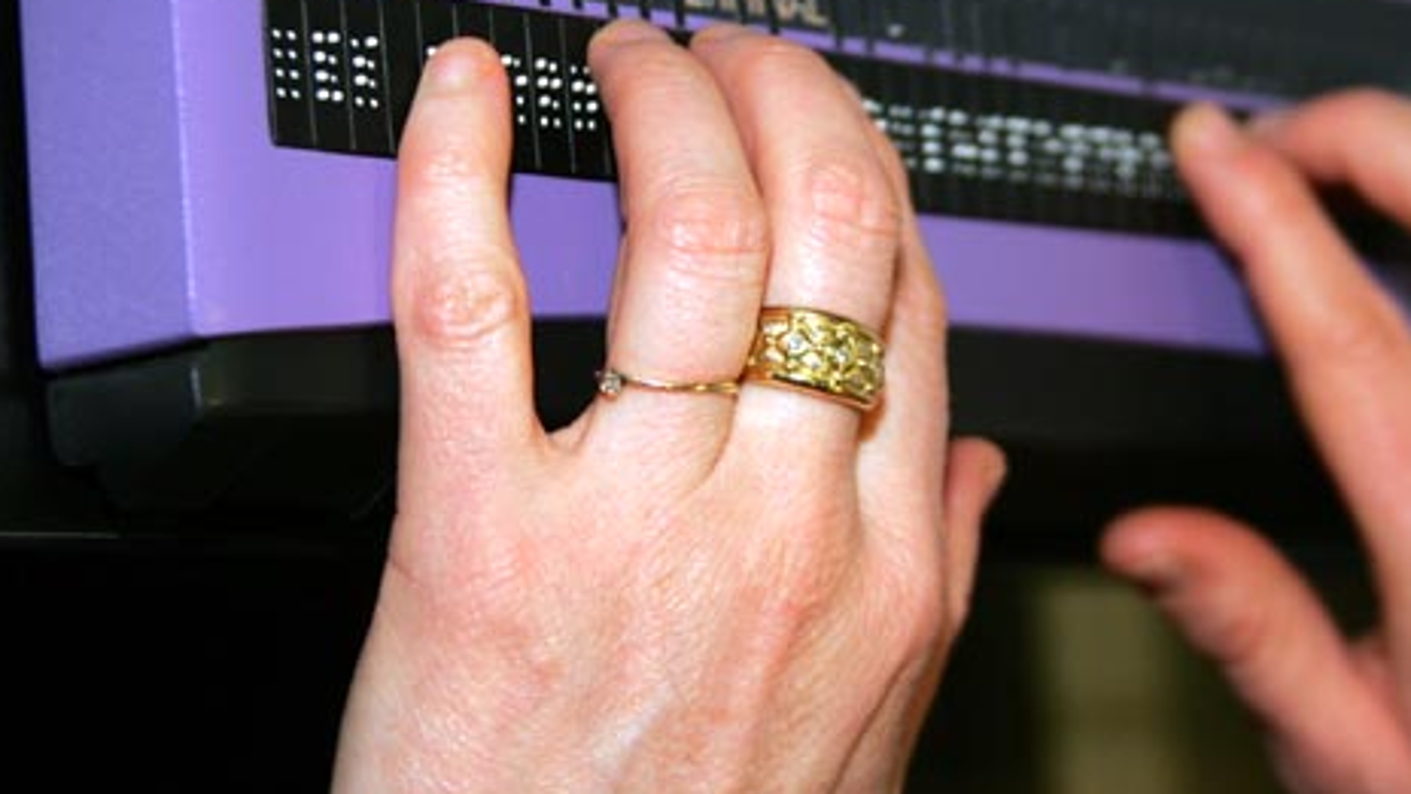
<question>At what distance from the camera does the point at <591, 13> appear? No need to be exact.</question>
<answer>The distance between the lens and the point at <591, 13> is 58 cm.</answer>
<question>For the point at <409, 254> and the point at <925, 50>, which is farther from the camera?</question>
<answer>Between the point at <409, 254> and the point at <925, 50>, the more distant from the lens is the point at <925, 50>.</answer>
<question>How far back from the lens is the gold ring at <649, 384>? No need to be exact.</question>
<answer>As far as I can tell, the gold ring at <649, 384> is 55 cm from the camera.</answer>
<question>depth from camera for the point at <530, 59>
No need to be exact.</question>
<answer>The point at <530, 59> lies at roughly 57 cm from the camera.</answer>
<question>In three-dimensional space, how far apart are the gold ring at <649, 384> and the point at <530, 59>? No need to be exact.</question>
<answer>The direct distance between the gold ring at <649, 384> and the point at <530, 59> works out to 5 cm.</answer>
